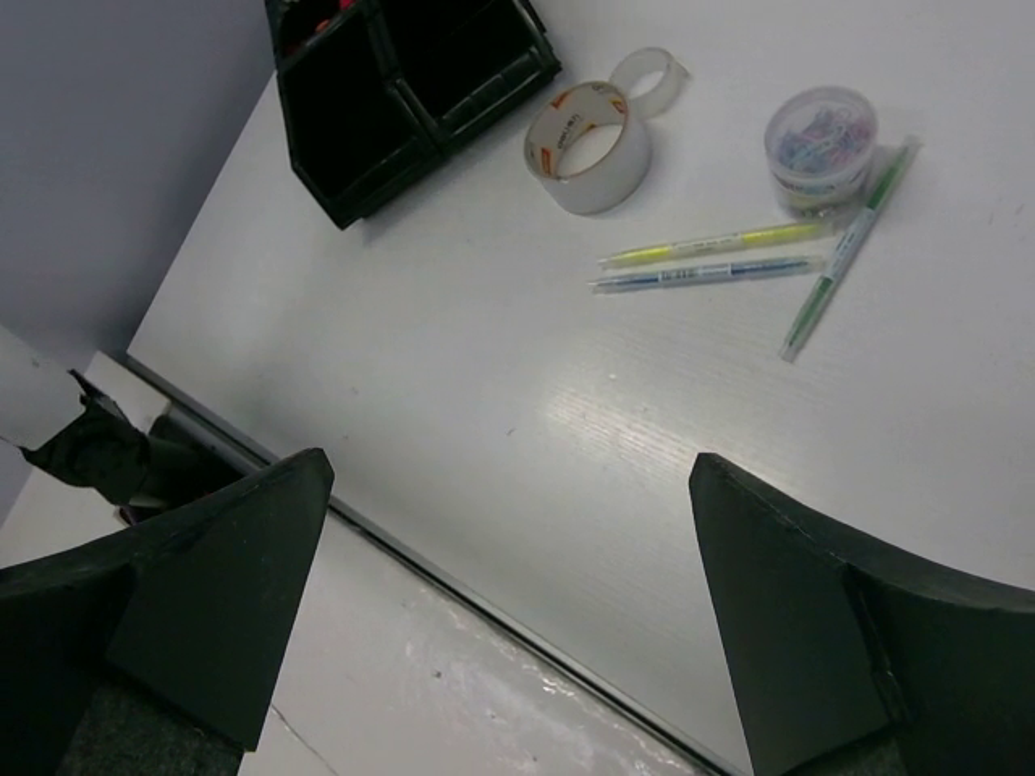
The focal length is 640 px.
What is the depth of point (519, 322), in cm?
47.8
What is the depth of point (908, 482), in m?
0.32
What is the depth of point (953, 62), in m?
0.38
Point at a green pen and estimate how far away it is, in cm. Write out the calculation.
Position in the image: (849, 246)
Edge pixels: (784, 357), (912, 138)
Size in pixels = sqrt((912 - 784)^2 + (357 - 138)^2) = 254 px
True size: about 15.3 cm
Depth = focal length * true size / size in pixels = 640 * 15.3 / 254 = 38.6 cm
